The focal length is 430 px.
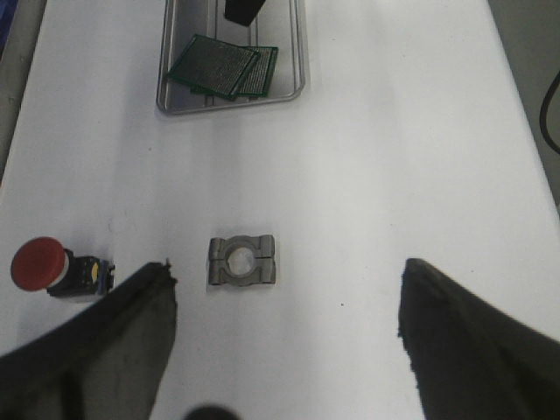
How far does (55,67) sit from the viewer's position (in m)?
0.474

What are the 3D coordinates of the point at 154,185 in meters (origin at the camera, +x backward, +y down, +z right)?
(-0.393, -0.004, -0.115)

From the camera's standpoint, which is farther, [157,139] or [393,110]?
[157,139]

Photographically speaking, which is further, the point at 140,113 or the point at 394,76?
the point at 140,113

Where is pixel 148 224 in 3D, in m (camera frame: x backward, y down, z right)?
(-0.378, 0.030, -0.116)

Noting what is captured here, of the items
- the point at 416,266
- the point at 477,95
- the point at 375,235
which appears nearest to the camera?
the point at 416,266

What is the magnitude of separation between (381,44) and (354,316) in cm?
25.6

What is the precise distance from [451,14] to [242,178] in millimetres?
255

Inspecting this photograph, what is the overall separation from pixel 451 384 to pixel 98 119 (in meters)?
0.425

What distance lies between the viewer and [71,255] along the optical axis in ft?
1.047

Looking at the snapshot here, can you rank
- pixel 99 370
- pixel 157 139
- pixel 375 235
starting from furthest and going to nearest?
pixel 157 139
pixel 375 235
pixel 99 370

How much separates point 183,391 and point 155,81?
294 mm

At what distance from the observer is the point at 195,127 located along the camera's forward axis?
41.1cm

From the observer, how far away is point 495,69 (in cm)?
38.1

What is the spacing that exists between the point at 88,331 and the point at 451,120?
1.154 feet

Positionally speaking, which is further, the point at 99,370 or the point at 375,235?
the point at 375,235

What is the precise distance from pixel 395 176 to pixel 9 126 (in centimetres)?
38.8

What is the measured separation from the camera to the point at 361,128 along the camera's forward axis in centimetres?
38.1

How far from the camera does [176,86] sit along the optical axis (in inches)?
17.04

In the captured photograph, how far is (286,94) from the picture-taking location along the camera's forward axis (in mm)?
406

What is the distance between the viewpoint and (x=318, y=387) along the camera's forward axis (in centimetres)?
30.4

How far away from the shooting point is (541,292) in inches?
11.94

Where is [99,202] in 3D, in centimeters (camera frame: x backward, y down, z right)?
(-39.5, 1.1, -16.6)
